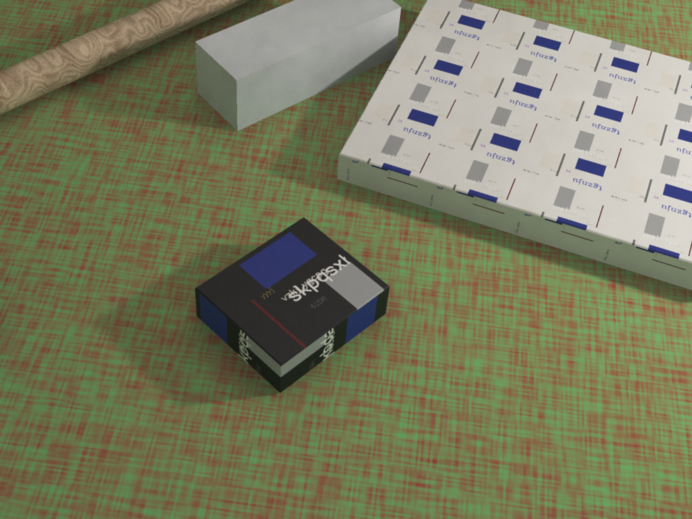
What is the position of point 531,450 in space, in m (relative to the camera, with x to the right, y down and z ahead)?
(0.097, 0.100, 0.571)

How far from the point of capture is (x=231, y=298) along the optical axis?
59.2 cm

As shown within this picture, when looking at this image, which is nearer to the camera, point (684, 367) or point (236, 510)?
point (236, 510)

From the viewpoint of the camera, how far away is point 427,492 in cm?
55.1

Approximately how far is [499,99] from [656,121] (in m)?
0.103

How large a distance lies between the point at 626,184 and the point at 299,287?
0.721ft

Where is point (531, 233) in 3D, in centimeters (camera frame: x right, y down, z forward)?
(11.2, -1.5, 66.5)

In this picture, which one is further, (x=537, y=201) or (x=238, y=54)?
(x=238, y=54)

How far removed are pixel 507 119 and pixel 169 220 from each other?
22.5 centimetres

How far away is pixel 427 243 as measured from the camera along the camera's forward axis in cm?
66.2

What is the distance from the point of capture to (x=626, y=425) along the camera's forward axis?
23.02 inches

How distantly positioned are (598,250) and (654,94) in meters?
0.142

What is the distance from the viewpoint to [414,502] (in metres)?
0.547

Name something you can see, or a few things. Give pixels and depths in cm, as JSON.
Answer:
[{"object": "block", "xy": [293, 55], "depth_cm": 70.4}]

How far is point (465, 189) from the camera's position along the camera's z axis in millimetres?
662

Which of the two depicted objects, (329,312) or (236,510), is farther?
(329,312)

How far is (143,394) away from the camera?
579 millimetres

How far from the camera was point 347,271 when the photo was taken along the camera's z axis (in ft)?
1.999
